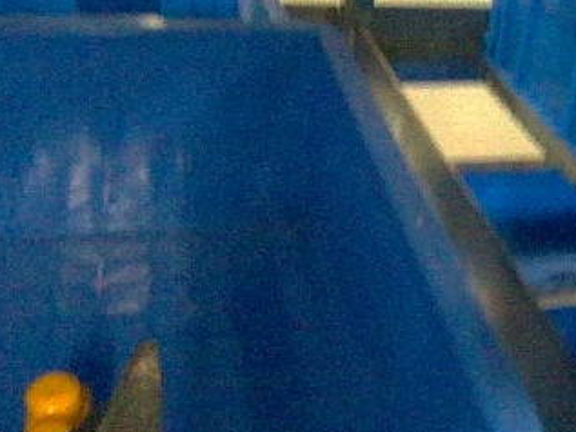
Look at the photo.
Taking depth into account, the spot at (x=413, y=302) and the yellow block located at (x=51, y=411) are 19.9 centimeters apart.
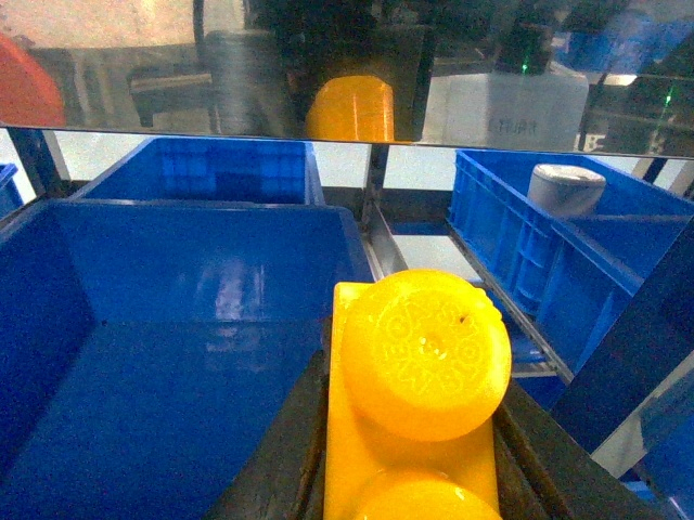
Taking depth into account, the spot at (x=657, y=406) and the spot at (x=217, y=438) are 38.6 centimeters apart.
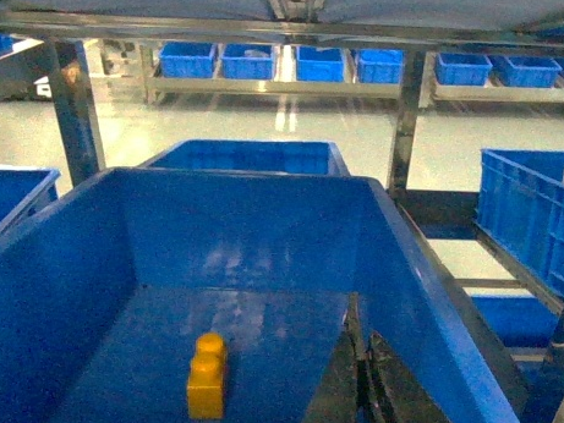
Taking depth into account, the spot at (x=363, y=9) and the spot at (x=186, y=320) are 43.0 centimeters apart.
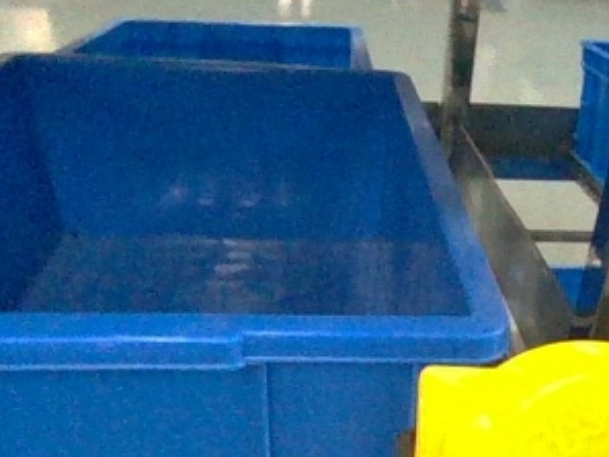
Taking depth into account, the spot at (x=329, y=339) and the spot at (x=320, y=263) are 44.4 centimeters apart.
